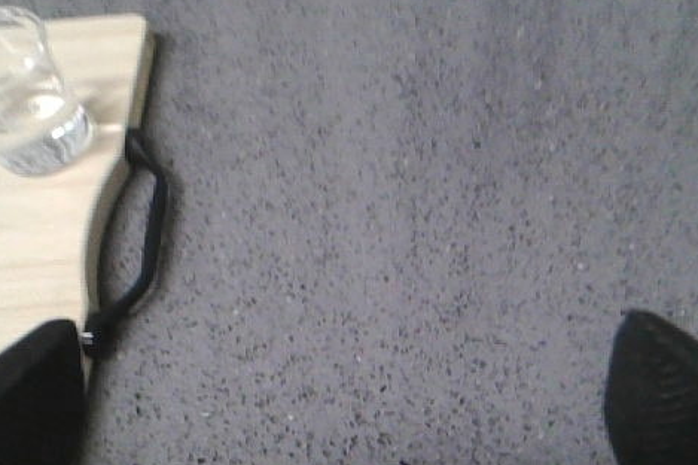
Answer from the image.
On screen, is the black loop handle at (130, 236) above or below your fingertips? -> above
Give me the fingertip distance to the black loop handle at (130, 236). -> ~0.23 meters
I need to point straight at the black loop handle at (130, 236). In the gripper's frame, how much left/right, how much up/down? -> 0.10 meters left, 0.07 meters down
